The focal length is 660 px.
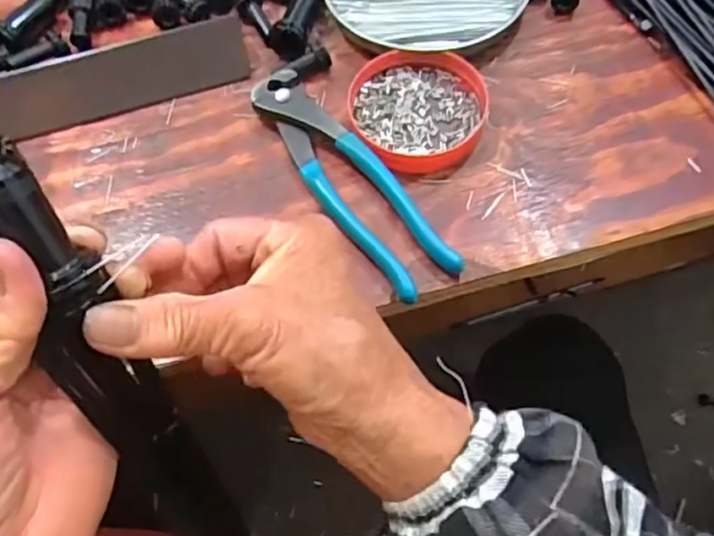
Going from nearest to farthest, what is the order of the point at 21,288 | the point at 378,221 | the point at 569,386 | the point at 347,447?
the point at 21,288
the point at 347,447
the point at 378,221
the point at 569,386

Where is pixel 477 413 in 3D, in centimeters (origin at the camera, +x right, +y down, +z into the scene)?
(4.7, 5.7, 25.7)

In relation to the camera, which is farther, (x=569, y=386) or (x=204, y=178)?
(x=569, y=386)

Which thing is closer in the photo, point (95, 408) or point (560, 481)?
point (560, 481)

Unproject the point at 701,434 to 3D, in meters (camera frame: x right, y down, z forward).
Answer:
(0.552, 0.266, 1.048)

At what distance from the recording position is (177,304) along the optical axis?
23.9 cm

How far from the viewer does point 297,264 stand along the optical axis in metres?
0.26

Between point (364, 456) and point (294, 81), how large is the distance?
0.24 meters

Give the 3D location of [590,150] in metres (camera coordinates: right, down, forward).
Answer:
(0.135, -0.068, 0.381)

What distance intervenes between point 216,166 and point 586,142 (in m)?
0.22

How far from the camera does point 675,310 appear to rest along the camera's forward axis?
1.12 meters

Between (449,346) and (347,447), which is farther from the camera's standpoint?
(449,346)

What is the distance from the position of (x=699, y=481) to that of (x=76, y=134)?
3.346 ft

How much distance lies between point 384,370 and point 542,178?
0.19 m

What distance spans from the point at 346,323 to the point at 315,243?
1.56 inches

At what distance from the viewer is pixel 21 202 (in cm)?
21.1

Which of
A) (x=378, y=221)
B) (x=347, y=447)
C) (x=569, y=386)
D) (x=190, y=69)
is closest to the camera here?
(x=347, y=447)

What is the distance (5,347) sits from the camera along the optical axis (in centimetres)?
21.1

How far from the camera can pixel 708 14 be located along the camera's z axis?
0.41 meters

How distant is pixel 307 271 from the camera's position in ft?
0.83

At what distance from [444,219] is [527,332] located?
10.05 inches

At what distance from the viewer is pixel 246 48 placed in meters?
0.43

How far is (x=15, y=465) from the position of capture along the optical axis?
21.4cm
